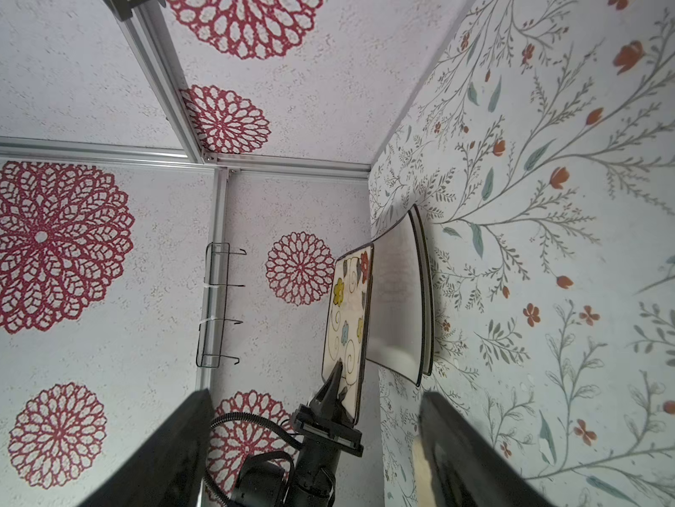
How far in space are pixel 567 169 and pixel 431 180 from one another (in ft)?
0.642

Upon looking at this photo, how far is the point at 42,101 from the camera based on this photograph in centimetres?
48.2

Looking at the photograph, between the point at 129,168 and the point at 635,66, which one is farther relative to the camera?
the point at 129,168

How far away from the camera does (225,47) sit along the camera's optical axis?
0.412 meters

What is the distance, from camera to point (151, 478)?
0.061 meters

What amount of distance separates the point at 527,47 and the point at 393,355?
0.373 m

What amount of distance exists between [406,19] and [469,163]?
0.729 ft

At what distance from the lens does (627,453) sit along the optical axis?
0.188 meters

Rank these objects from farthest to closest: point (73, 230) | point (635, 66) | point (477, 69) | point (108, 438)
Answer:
point (73, 230)
point (108, 438)
point (477, 69)
point (635, 66)

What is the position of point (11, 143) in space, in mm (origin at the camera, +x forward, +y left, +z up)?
(571, 731, 231)

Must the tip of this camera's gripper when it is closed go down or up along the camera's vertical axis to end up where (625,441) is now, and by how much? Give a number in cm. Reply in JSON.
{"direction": "down", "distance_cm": 5.8}

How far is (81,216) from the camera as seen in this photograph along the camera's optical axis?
0.596 meters

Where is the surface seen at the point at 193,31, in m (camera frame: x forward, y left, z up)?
(0.386, 0.210, 0.299)

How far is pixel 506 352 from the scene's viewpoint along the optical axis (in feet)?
0.914

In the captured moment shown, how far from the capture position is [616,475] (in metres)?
0.193

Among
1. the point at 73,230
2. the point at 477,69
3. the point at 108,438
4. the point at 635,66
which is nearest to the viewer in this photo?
the point at 635,66

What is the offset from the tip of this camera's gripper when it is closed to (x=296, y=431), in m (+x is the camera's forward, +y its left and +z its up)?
(0.295, 0.049, -0.179)

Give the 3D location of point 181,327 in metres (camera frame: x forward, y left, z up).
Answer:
(0.596, 0.342, -0.150)

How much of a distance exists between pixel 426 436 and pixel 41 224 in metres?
0.847

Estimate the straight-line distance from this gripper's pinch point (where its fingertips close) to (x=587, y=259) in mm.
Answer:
219

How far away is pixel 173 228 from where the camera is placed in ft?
2.076

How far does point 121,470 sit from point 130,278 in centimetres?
67.4

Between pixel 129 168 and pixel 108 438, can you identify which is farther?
pixel 129 168

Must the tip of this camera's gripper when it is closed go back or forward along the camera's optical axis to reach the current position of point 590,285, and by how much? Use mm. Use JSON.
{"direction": "forward", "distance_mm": 114}

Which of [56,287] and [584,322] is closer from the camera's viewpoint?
[584,322]

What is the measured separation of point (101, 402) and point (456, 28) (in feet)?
2.785

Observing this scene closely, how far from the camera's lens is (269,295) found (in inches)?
25.80
